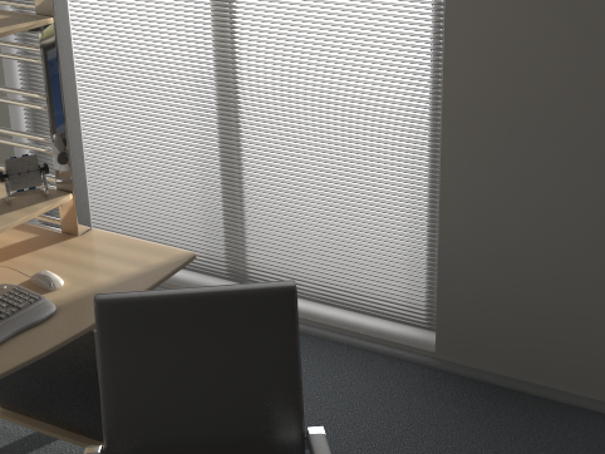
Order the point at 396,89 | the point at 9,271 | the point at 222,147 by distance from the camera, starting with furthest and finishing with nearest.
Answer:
the point at 222,147, the point at 396,89, the point at 9,271

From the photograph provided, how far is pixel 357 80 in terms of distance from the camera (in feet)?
13.1

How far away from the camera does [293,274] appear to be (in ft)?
14.8

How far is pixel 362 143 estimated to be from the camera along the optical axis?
13.4ft

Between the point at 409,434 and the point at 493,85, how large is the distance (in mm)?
1230

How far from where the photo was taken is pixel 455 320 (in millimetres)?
4143

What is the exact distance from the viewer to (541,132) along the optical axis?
367cm

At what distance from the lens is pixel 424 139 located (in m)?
3.96

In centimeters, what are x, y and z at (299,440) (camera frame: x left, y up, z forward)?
(1, -52, 275)

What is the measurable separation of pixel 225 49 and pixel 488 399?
163cm

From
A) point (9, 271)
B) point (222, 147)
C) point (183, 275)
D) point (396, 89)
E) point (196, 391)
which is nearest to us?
point (196, 391)

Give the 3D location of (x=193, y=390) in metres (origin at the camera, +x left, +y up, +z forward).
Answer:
(0.26, -0.39, 2.70)

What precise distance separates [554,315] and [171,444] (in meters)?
1.72

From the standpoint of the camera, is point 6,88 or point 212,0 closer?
point 6,88

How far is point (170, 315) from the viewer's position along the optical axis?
2.67 meters

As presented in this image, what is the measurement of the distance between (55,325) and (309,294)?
5.00 ft

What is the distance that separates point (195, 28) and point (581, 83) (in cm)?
152

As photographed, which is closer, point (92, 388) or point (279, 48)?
point (92, 388)

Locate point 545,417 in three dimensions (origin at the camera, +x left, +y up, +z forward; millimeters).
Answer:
(-854, -666, 3952)

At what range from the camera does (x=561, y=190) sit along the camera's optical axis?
372 cm

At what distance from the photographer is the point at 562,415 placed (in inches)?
156

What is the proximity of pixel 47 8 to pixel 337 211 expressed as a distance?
143 centimetres
